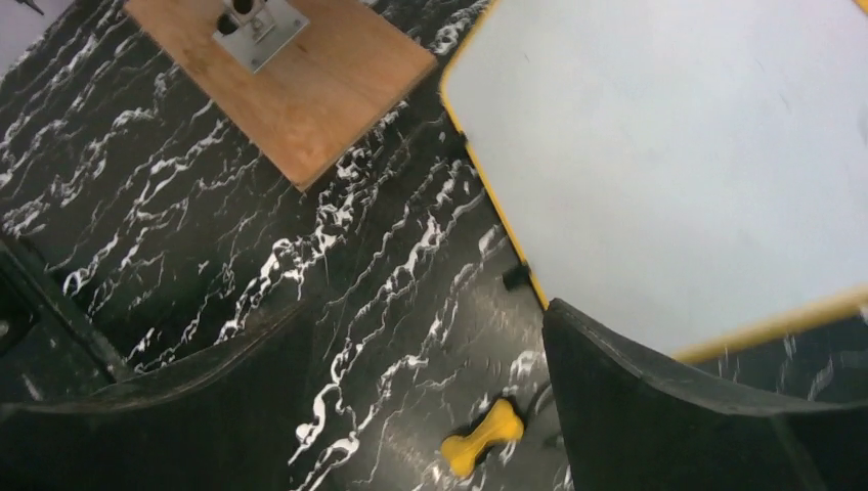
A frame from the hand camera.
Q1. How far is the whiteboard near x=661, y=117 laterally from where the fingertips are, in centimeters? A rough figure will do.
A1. 16 cm right

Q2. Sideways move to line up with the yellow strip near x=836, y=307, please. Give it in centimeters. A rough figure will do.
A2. 22 cm right

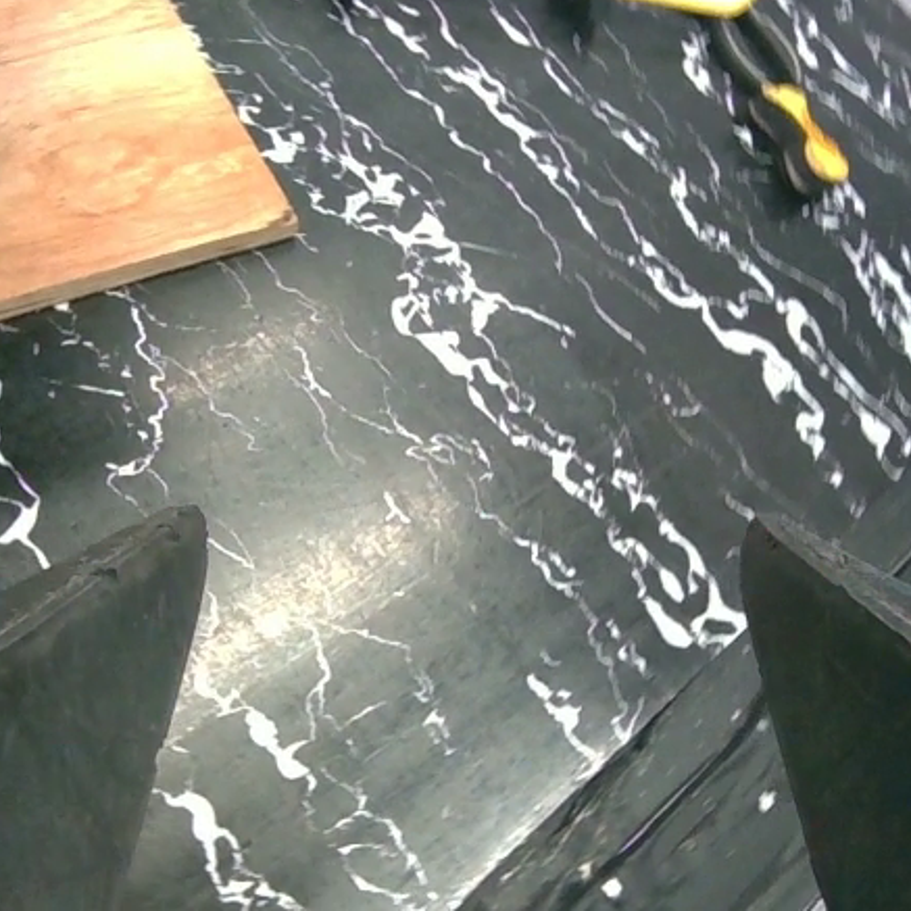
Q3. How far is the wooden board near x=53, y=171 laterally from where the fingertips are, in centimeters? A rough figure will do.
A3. 18 cm left

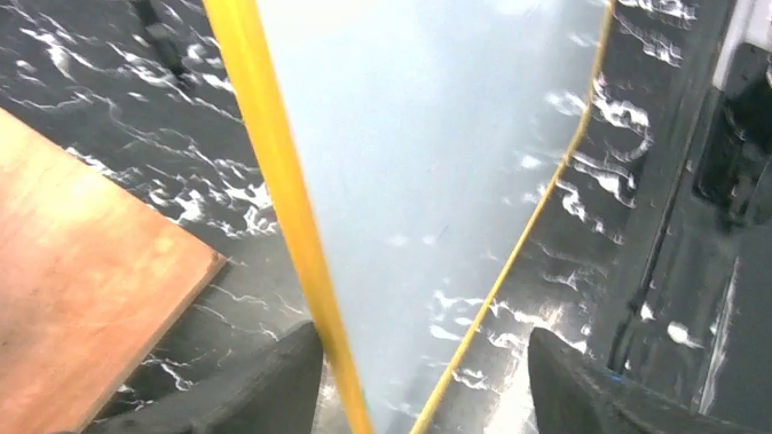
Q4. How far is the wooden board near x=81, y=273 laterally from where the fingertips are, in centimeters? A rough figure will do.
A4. 24 cm left

